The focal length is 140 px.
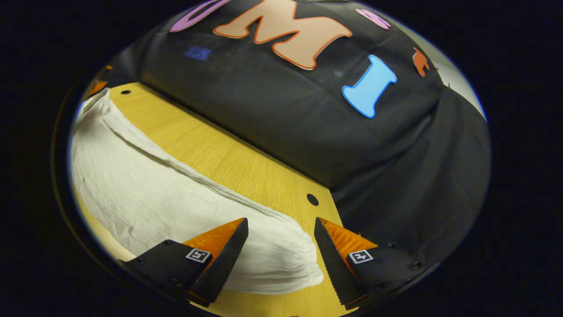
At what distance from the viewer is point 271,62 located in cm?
30.0

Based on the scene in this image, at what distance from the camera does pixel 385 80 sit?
13.00 inches

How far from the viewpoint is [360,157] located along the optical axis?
0.536 m

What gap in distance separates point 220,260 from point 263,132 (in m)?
0.424

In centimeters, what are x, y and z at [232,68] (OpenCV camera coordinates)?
(-14.4, -30.5, 30.4)

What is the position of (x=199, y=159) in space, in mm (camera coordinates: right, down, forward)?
(-182, -6, 273)

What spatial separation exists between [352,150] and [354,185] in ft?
0.878

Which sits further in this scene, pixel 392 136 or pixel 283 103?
pixel 392 136

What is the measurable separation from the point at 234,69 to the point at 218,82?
65mm

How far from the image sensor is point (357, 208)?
700mm

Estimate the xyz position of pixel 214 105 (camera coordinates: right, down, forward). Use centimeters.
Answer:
(-21.7, -20.5, 38.1)

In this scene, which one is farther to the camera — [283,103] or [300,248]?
[283,103]

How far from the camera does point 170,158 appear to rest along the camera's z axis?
202 millimetres

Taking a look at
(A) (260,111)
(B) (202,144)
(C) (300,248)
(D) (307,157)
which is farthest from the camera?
(D) (307,157)

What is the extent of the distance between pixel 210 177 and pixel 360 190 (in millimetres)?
725

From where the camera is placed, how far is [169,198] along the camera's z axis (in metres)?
0.154

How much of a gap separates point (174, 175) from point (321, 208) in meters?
0.452

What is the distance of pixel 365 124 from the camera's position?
0.441 m

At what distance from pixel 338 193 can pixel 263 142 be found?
1.584 ft

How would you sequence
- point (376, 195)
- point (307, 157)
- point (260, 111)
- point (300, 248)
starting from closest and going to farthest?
point (300, 248) → point (260, 111) → point (307, 157) → point (376, 195)

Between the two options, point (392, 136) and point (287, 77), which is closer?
point (287, 77)

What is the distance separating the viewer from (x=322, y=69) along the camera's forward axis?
1.045 feet

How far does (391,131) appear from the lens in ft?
1.550
